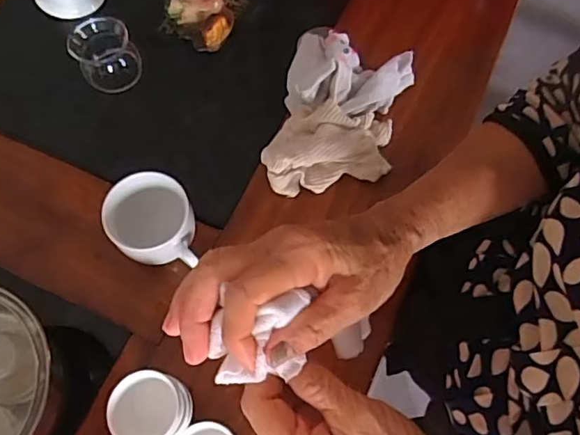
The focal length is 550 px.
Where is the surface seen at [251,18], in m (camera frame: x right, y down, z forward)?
(-0.046, -0.239, 0.652)

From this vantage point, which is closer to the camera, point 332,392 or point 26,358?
point 332,392

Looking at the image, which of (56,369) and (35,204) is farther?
(35,204)

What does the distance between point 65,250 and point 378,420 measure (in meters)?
0.382

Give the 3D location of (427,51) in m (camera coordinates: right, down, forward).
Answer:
(0.158, -0.192, 0.623)

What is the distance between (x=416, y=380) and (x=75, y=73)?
48.7cm

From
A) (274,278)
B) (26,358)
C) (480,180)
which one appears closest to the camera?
(274,278)

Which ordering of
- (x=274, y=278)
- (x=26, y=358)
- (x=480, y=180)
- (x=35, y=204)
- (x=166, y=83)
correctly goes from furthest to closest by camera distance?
1. (x=166, y=83)
2. (x=35, y=204)
3. (x=26, y=358)
4. (x=480, y=180)
5. (x=274, y=278)

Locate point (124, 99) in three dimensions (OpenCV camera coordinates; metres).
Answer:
(-0.185, -0.133, 0.612)

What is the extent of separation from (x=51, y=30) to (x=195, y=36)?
17.6 centimetres

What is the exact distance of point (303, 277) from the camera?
0.913 ft

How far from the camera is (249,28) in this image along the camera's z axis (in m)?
0.645

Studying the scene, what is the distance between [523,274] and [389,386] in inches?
9.56

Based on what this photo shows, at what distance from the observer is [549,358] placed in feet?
1.008

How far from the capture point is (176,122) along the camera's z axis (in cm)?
59.5

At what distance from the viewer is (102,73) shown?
1.995ft

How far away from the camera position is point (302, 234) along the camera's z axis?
0.913ft

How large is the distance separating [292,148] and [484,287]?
226 mm

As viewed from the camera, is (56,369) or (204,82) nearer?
(56,369)

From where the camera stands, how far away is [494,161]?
1.127ft

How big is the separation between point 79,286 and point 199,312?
28.4cm

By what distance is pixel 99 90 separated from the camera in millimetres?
613

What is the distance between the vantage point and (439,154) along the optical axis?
57.3 centimetres
